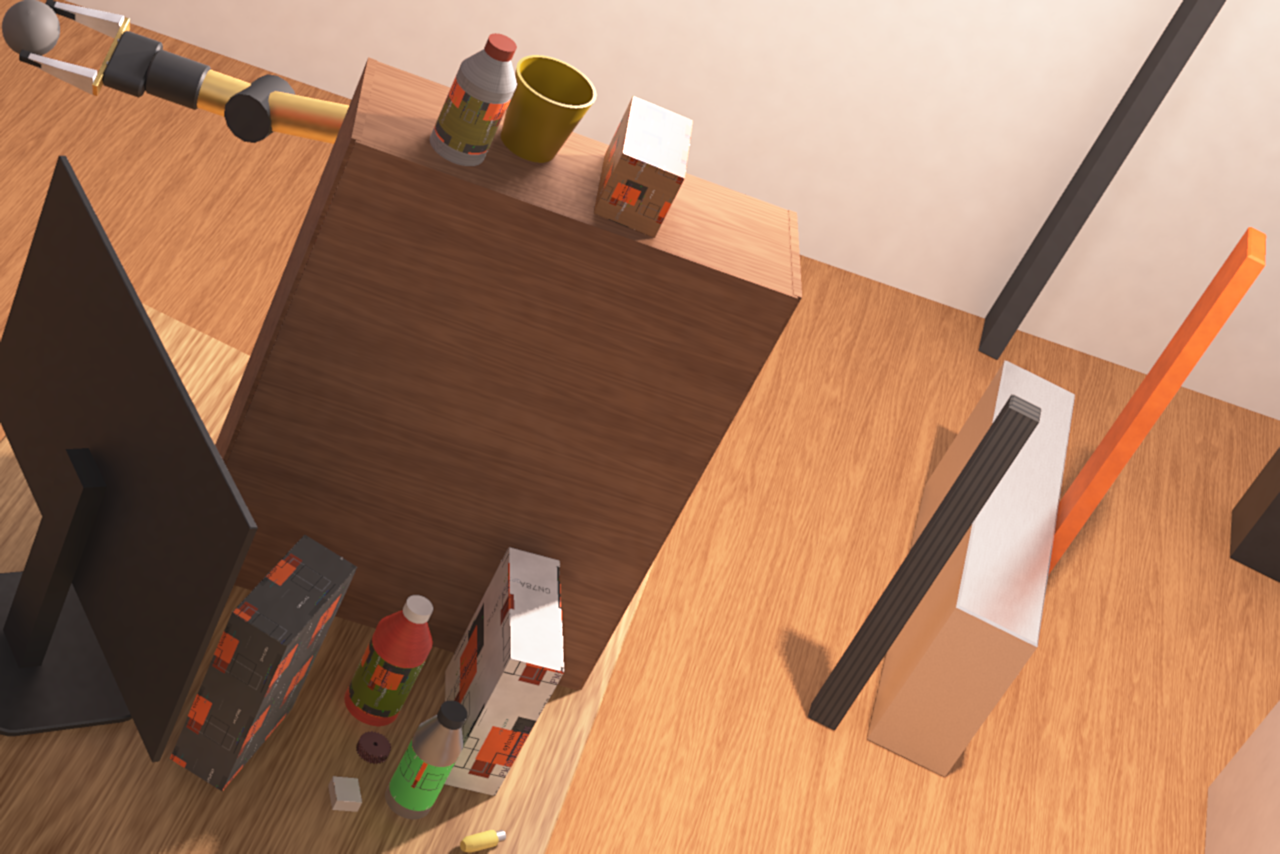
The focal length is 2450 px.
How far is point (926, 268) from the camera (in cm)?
553.9
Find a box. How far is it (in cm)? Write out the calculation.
Location: (506, 668)
Endpoints: (447, 783), (558, 565)
Span in pixels = sqrt((558 - 447)**2 + (783 - 565)**2) = 245 px
Physical span ~ 27.0 cm
Distance = focal length * physical span / span in pixels = 2450 * 27.0 / 245 = 270.0 cm
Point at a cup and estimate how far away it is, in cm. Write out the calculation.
Location: (545, 107)
Endpoints: (510, 150), (567, 64)
Span in pixels = sqrt((567 - 510)**2 + (150 - 64)**2) = 103 px
Physical span ~ 11.2 cm
Distance = focal length * physical span / span in pixels = 2450 * 11.2 / 103 = 266.4 cm
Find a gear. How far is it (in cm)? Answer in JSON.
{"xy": [373, 747], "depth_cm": 269.7}
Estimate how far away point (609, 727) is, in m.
4.129
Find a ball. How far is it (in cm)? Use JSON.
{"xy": [30, 27], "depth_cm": 284.2}
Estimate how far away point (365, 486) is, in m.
2.721
